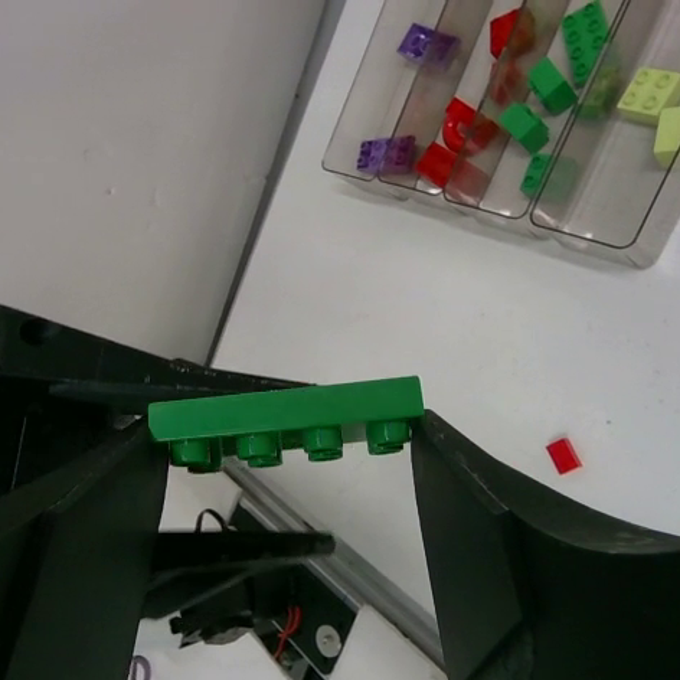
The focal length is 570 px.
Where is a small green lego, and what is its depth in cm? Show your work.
Position in the image: (525, 126)
Endpoints: (507, 109), (544, 146)
Span in the image = √((544 − 507)² + (146 − 109)²) = 52 px
Real span ≈ 4.3 cm
Depth = focal length × real span ÷ span in the image = 570 × 4.3 ÷ 52 = 47.1 cm
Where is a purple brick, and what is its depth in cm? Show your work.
Position in the image: (402, 147)
Endpoints: (398, 137), (398, 173)
Span in the image = 173 − 137 = 36 px
Real span ≈ 3.3 cm
Depth = focal length × real span ÷ span in the image = 570 × 3.3 ÷ 36 = 52.2 cm
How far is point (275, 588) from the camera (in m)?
0.573
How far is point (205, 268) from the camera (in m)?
0.795
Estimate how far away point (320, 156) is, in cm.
66.9
